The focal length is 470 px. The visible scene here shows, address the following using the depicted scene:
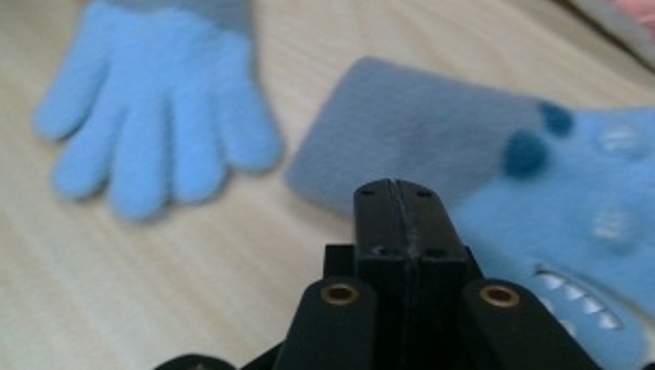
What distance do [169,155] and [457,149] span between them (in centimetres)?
9.1

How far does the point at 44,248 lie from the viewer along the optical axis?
151mm

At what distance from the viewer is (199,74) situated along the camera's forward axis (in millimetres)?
164

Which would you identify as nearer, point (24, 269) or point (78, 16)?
point (24, 269)

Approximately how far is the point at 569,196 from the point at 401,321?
0.082m

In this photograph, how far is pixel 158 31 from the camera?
17.3 cm

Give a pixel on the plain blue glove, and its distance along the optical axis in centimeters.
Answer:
(162, 87), 16.3 centimeters

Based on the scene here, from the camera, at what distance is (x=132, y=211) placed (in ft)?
0.482

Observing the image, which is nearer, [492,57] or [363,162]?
[363,162]

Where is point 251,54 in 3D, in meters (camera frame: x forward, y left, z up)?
(0.173, 0.028, 0.048)

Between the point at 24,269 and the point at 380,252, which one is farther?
the point at 24,269

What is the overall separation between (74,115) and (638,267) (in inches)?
7.15

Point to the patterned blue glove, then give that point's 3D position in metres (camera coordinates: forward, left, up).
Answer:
[576, 205], at (0.129, -0.070, -0.006)

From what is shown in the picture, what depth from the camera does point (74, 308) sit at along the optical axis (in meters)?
0.141

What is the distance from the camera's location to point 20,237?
0.153m

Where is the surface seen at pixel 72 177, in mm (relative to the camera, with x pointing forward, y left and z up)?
(153, 82, 2)

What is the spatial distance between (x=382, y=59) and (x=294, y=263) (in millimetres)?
83

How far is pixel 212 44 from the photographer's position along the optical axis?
169mm

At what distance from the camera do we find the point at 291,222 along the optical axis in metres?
0.146
